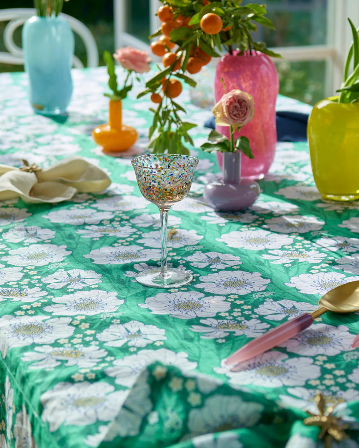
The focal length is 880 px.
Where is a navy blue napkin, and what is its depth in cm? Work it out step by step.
Location: (284, 126)
Endpoints: (204, 122), (306, 127)
Size in pixels = sqrt((306 - 204)^2 + (127 - 122)^2) = 102 px
Actual size ≈ 23.1 cm
Depth = focal length * actual size / size in pixels = 880 * 23.1 / 102 = 199.3 cm
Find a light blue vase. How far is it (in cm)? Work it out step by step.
Location: (48, 62)
Endpoints: (45, 17), (52, 114)
Size in pixels = sqrt((52 - 45)^2 + (114 - 17)^2) = 97 px
Actual size ≈ 23.5 cm
Depth = focal length * actual size / size in pixels = 880 * 23.5 / 97 = 213.2 cm
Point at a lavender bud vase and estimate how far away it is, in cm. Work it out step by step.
Location: (231, 187)
Endpoints: (227, 211), (238, 151)
Size in pixels = sqrt((238 - 227)^2 + (211 - 151)^2) = 61 px
Actual size ≈ 10.8 cm
Depth = focal length * actual size / size in pixels = 880 * 10.8 / 61 = 155.8 cm
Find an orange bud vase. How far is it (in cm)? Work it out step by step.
Location: (115, 131)
Endpoints: (114, 100), (115, 152)
Size in pixels = sqrt((115 - 114)^2 + (152 - 100)^2) = 52 px
Actual size ≈ 11.2 cm
Depth = focal length * actual size / size in pixels = 880 * 11.2 / 52 = 189.5 cm
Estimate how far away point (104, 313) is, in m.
1.253
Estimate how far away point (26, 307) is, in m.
1.270
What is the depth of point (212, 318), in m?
1.242
